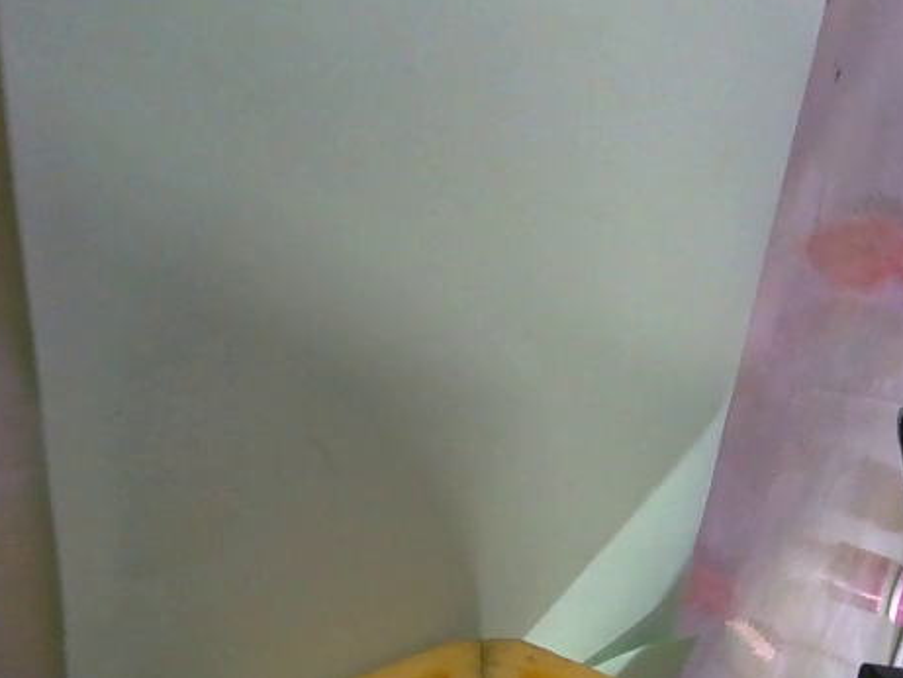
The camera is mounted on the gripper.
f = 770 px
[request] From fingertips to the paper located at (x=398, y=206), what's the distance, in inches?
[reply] About 2.1 inches.
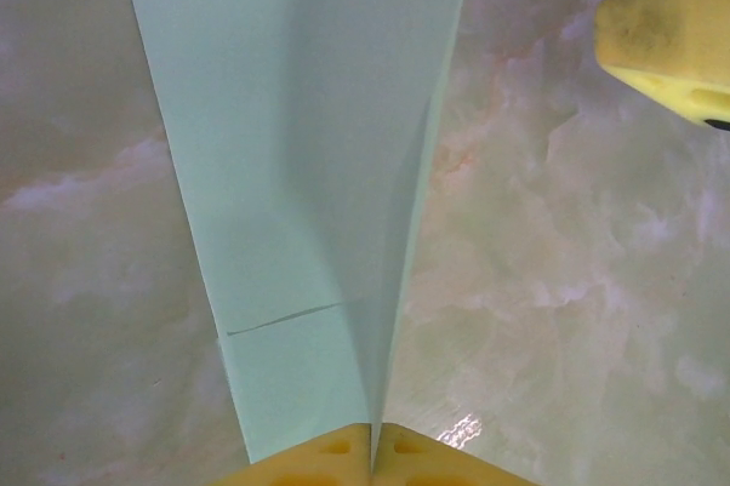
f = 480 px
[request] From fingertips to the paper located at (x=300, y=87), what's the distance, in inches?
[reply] About 3.5 inches.
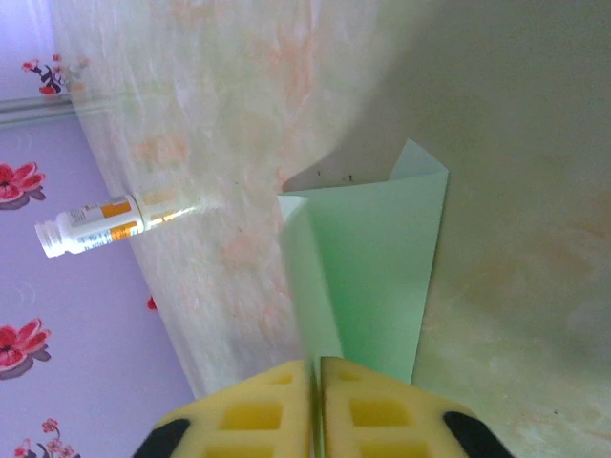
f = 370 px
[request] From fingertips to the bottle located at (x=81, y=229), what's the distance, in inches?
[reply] About 16.6 inches.
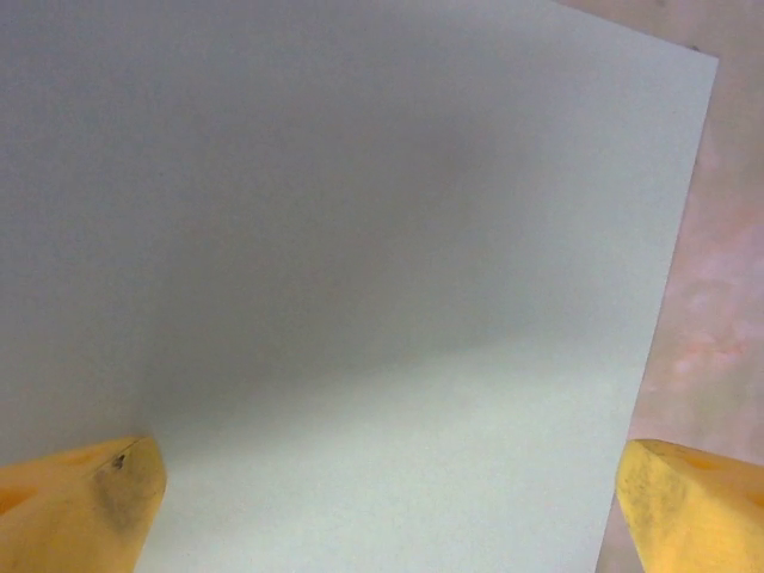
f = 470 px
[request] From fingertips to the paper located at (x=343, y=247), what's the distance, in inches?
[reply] About 1.5 inches.
